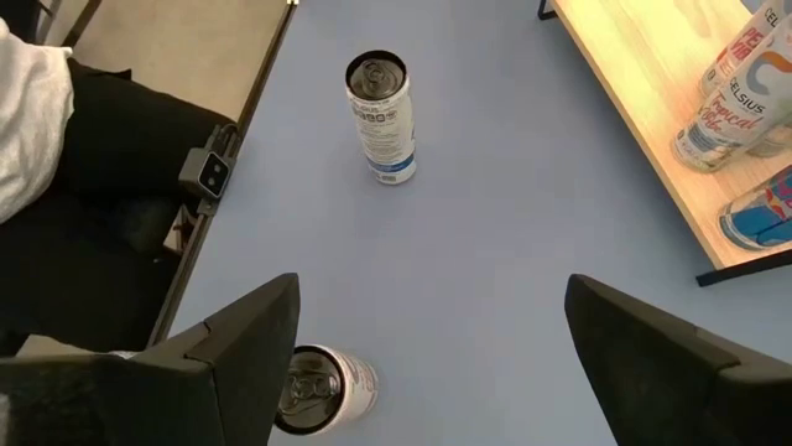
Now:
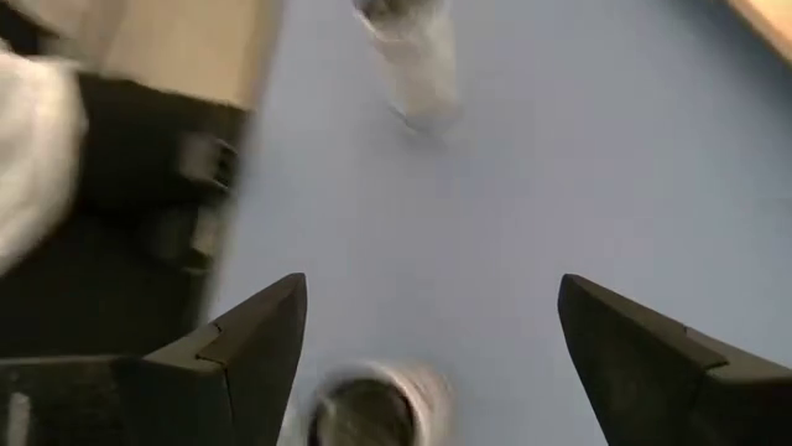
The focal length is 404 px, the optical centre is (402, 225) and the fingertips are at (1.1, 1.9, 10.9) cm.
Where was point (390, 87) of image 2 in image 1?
[362, 137]
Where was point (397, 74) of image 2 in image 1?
[369, 130]
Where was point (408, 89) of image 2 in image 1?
[376, 141]
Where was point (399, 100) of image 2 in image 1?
[368, 148]
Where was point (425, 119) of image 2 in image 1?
[387, 163]
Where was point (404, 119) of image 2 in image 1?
[371, 161]
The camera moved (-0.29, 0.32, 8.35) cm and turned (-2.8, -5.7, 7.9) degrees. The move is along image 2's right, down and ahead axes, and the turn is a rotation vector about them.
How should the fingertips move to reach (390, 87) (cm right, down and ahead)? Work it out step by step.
In image 1: (362, 137)
Lens distortion: small
Corrected for the turn = (362, 137) rotated by (2.8, 5.7, -7.9) degrees = (389, 120)
Shift in y = 120 - 87 = 33 px
Pixels from centre = 120 - 225 = -105 px
Depth = (focal length * move down - pixels from centre * move ahead) / shift = (404 * 0.32 - (-105) * 8.35) / 33 = (129.28 - (-876.75)) / 33 = 1006.03 / 33 = 30.5 cm
Right of the camera = (x - centre x) * depth / focal length = (390 - 402) * 30.5 / 404 = -0.9 cm
Down from the camera = (y - centre y) * depth / focal length = (87 - 225) * 30.5 / 404 = -10.4 cm
From the fingertips = (right, down, depth) - fingertips = (-0.9, -10.4, 30.5) - (1.1, 1.9, 10.9) = (-2.0, -12.3, 19.6) cm
Between the fingers? no
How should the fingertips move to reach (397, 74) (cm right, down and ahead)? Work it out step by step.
In image 1: (369, 130)
Lens distortion: small
Corrected for the turn = (369, 130) rotated by (2.8, 5.7, -7.9) degrees = (395, 112)
Shift in y = 112 - 74 = 38 px
Pixels from centre = 112 - 225 = -113 px
Depth = (focal length * move down - pixels from centre * move ahead) / shift = (404 * 0.32 - (-113) * 8.35) / 38 = (129.28 - (-943.55)) / 38 = 1072.83 / 38 = 28.2 cm
Right of the camera = (x - centre x) * depth / focal length = (397 - 402) * 28.2 / 404 = -0.3 cm
Down from the camera = (y - centre y) * depth / focal length = (74 - 225) * 28.2 / 404 = -10.5 cm
From the fingertips = (right, down, depth) - fingertips = (-0.3, -10.5, 28.2) - (1.1, 1.9, 10.9) = (-1.4, -12.4, 17.3) cm
Between the fingers? no
